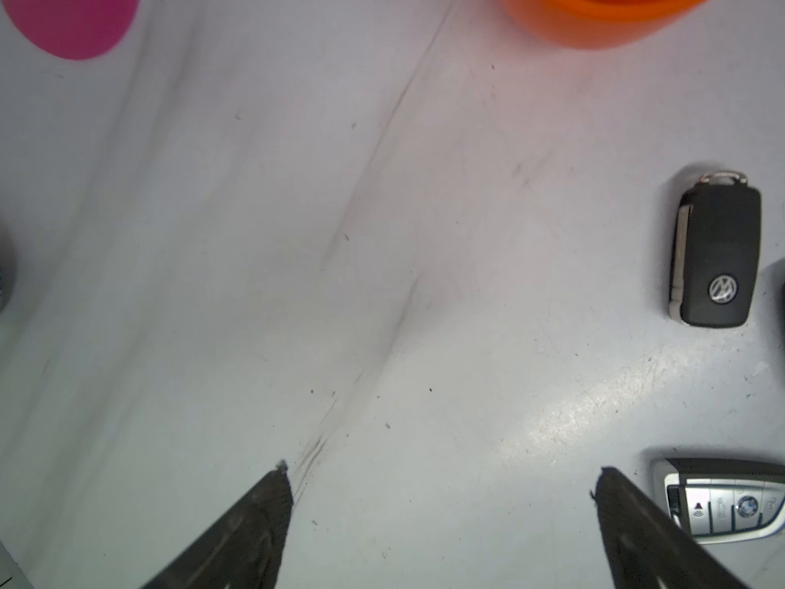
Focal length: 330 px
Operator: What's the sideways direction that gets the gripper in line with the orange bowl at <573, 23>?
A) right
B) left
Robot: A) right
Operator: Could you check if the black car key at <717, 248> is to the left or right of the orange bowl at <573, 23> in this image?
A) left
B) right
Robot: B) right
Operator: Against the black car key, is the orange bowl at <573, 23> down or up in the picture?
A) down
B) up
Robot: B) up
